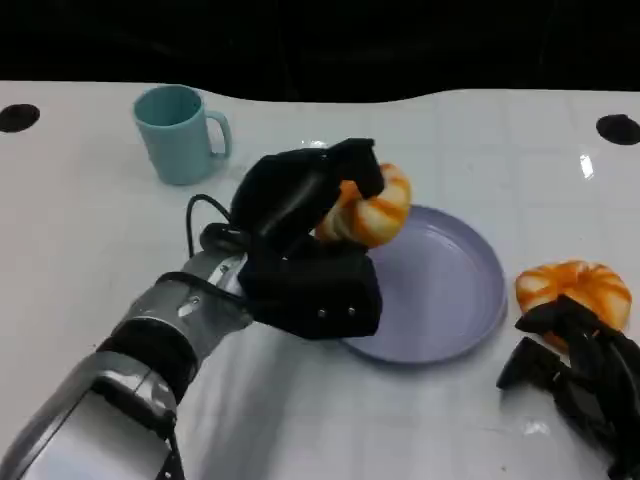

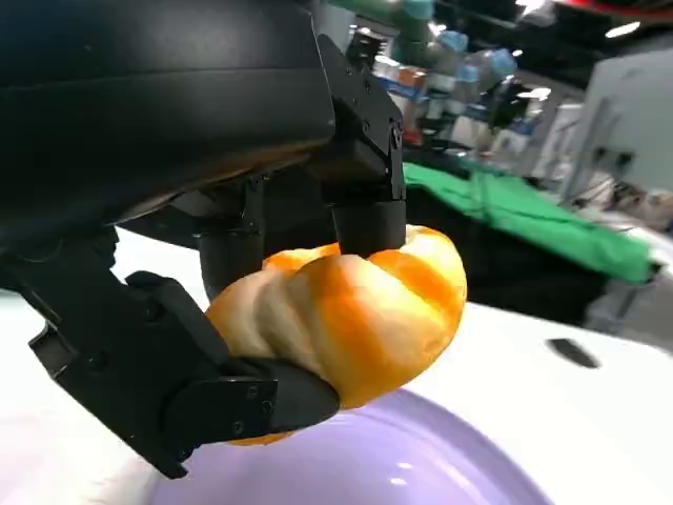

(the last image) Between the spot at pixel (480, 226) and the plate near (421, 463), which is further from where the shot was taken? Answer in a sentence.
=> Measured from the camera, the farther of the plate near (421, 463) and the spot at pixel (480, 226) is the spot at pixel (480, 226).
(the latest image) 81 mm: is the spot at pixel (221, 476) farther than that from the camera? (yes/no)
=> yes
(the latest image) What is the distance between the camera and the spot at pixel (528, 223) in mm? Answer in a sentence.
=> Looking through the camera, the spot at pixel (528, 223) is about 739 mm away.
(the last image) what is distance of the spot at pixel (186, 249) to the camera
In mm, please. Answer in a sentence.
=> The estimated depth of the spot at pixel (186, 249) from the camera is 439 mm.
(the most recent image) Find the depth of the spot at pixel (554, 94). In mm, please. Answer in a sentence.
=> From where the picture was taken, the spot at pixel (554, 94) is about 5125 mm away.
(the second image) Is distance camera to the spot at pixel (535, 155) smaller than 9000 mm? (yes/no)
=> yes
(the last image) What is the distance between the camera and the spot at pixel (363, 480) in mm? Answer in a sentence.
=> The spot at pixel (363, 480) sits 222 mm from the camera.
